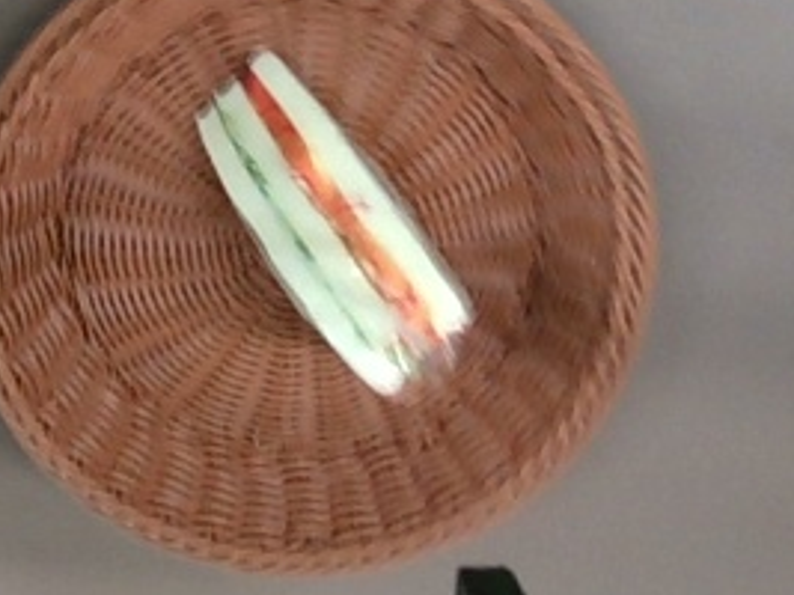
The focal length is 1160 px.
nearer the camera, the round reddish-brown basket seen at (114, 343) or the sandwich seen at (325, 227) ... the sandwich
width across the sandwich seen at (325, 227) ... 5.5 cm
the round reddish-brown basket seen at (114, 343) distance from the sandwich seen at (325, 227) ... 14.7 cm
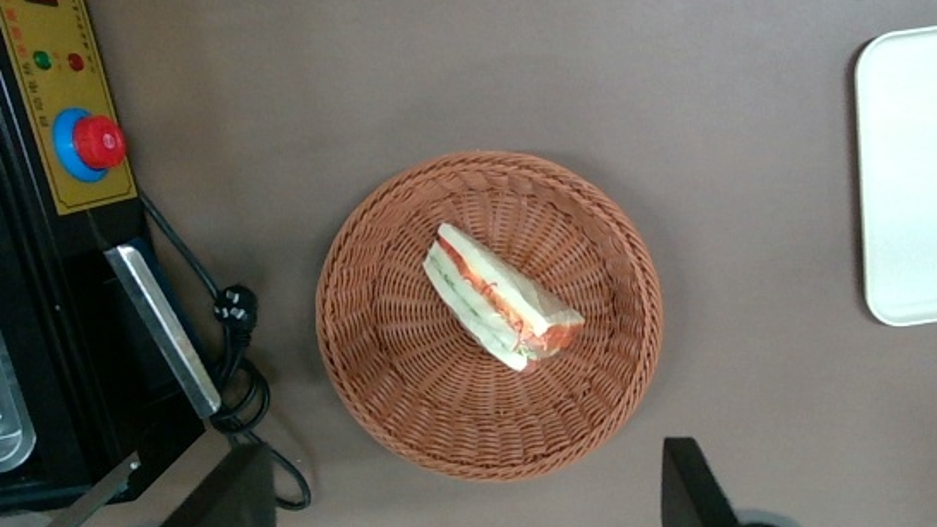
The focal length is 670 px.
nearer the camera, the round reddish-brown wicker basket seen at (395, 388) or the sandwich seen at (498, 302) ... the sandwich
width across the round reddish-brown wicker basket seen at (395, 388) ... 28.9 cm
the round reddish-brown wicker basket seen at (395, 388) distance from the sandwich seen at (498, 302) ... 16.8 cm
